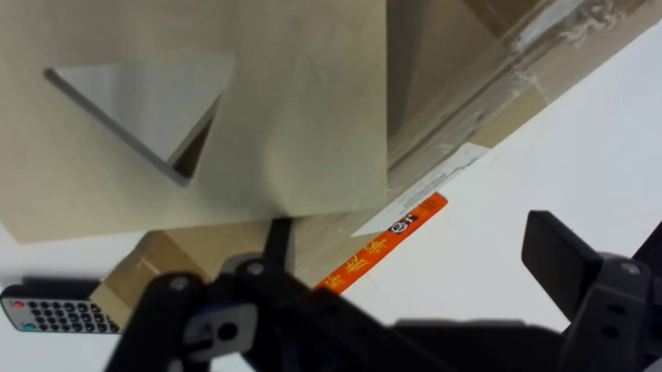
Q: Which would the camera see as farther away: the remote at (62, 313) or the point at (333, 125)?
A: remote at (62, 313)
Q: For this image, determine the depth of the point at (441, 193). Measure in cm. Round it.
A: 32
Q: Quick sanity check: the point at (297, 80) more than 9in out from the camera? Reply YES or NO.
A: NO
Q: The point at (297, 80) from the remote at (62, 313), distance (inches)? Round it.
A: 14
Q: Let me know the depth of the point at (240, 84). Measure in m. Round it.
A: 0.12
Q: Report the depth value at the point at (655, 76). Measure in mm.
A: 268
